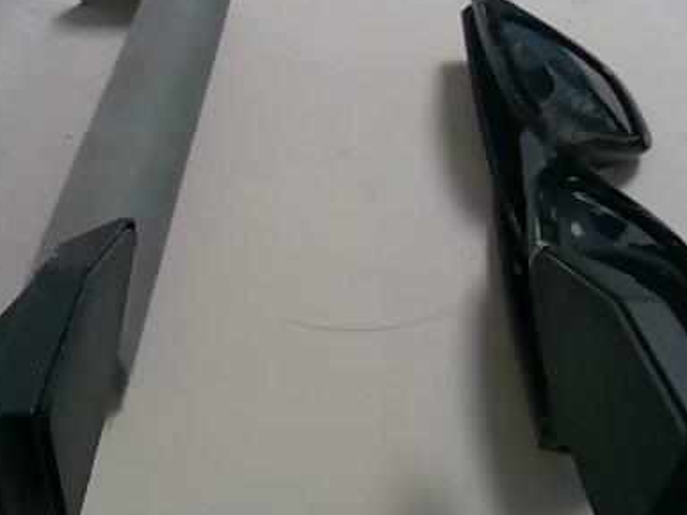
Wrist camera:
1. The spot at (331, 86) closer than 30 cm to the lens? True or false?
True.
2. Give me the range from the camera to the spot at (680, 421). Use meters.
0.085 m.
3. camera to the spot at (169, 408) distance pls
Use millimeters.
159 mm.
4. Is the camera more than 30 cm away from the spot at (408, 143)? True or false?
False.
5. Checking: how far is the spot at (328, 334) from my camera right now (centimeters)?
17.5 cm.
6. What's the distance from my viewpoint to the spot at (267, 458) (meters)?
0.154 m.
